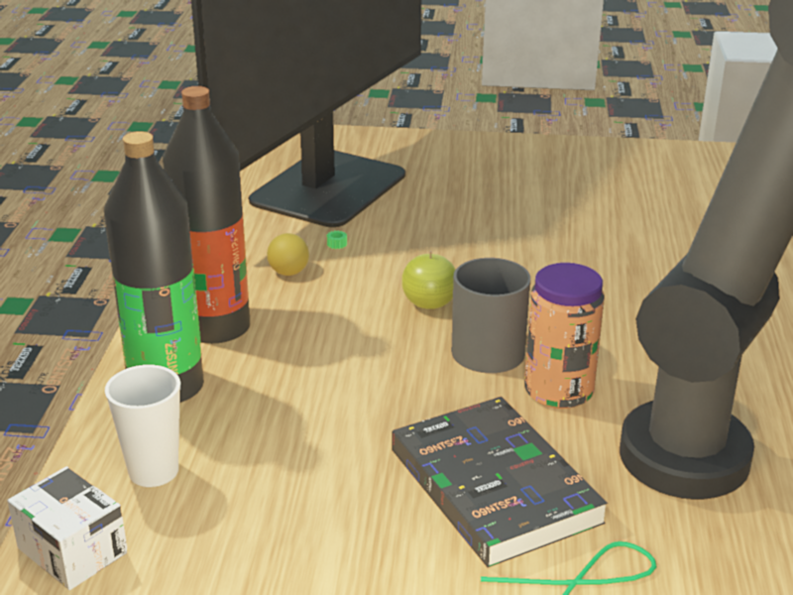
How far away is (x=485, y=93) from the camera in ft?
13.440

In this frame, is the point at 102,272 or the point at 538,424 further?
the point at 102,272

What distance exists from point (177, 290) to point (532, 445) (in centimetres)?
41.6

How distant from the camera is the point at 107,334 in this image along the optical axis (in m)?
2.811

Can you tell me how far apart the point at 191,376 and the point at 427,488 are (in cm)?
31.5

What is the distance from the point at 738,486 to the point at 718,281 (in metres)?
0.247

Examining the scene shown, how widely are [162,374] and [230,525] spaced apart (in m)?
0.172

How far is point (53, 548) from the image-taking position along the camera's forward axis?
3.646 feet

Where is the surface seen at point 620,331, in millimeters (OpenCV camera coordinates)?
(280, 43, 1509)

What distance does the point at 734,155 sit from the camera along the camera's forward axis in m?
1.086

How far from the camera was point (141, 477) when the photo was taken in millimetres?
1245

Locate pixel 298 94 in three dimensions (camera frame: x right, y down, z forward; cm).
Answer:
(-13.7, -28.4, 169.3)

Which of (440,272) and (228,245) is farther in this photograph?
(440,272)

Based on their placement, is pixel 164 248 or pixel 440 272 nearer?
pixel 164 248

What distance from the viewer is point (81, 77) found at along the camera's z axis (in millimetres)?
4202

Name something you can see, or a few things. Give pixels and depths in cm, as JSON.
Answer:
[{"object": "cup", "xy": [147, 424], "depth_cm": 120.0}]

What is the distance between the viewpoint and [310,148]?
179.4 centimetres

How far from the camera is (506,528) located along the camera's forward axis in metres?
1.161
